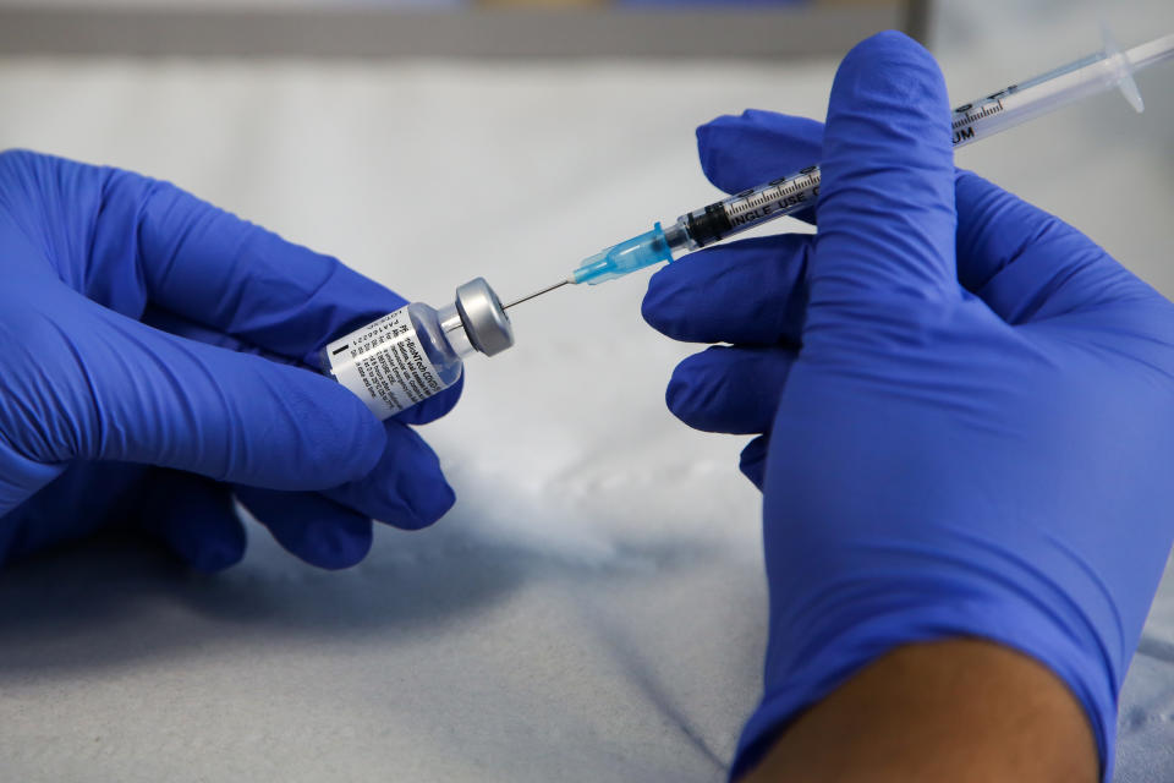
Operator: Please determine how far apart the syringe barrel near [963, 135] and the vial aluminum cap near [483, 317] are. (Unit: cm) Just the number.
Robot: 8.8
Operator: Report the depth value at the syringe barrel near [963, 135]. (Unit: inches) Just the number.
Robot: 10.4
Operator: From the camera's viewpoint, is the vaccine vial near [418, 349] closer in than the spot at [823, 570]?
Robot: No
